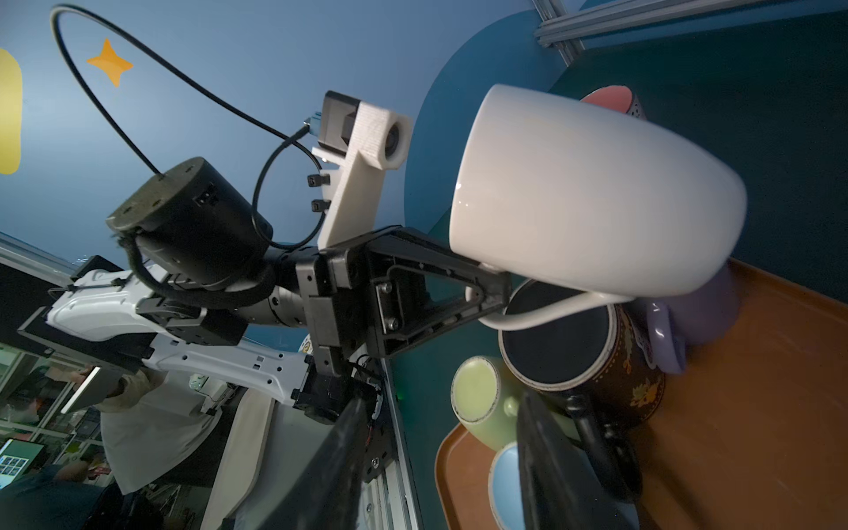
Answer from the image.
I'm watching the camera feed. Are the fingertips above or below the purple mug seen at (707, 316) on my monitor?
below
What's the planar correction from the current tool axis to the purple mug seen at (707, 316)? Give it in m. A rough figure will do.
0.23 metres right, then 0.07 metres down
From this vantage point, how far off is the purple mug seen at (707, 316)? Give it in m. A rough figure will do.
0.24 metres
